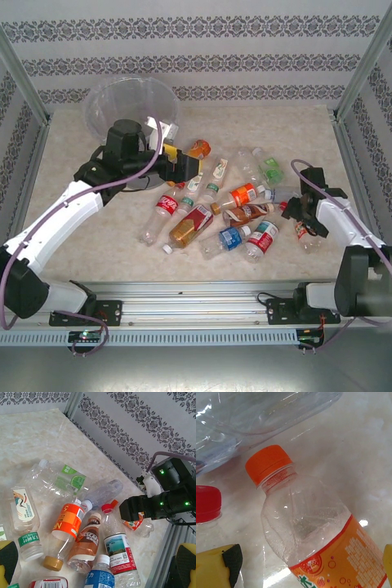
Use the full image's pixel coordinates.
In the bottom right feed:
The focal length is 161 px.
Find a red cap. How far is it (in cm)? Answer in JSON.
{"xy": [199, 504], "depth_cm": 9.8}
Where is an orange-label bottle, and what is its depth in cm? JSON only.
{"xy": [315, 533], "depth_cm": 9.3}
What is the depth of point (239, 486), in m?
0.13
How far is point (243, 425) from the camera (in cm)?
12.6
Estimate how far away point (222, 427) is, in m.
0.12
